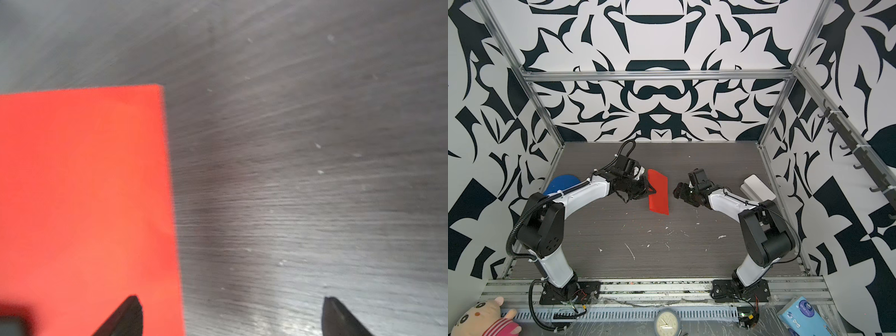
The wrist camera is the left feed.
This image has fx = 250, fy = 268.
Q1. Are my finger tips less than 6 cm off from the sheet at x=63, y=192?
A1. no

